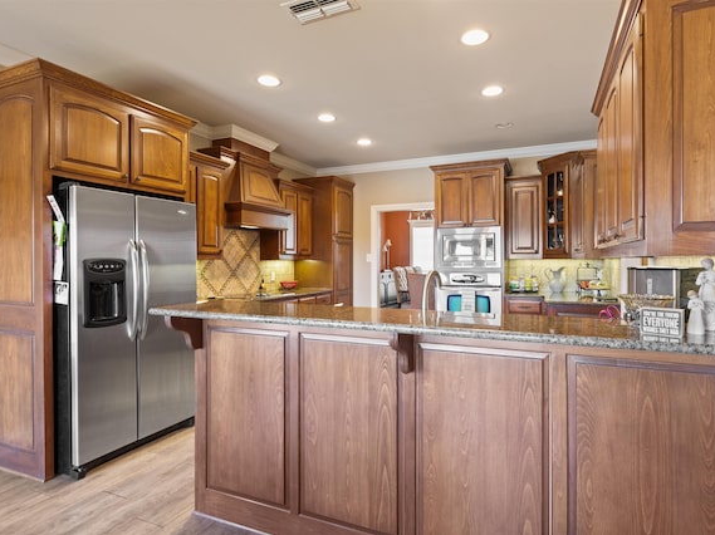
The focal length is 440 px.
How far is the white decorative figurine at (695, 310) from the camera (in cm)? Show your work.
Edge pixels: (695, 291), (695, 336)
Actual size: about 14.0 cm
Apparent size = 336 - 291 = 45 px
Distance from the camera = focal length * actual size / apparent size = 440 * 14.0 / 45 = 136.9 cm
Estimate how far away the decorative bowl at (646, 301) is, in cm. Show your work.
Edge pixels: (618, 301), (674, 301)
Actual size: about 19.1 cm
Apparent size = 674 - 618 = 56 px
Distance from the camera = focal length * actual size / apparent size = 440 * 19.1 / 56 = 150.1 cm
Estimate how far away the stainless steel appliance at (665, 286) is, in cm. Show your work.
Edge pixels: (627, 285), (698, 286)
Actual size: about 27.6 cm
Apparent size = sqrt((698 - 627)^2 + (286 - 285)^2) = 71 px
Distance from the camera = focal length * actual size / apparent size = 440 * 27.6 / 71 = 171.0 cm
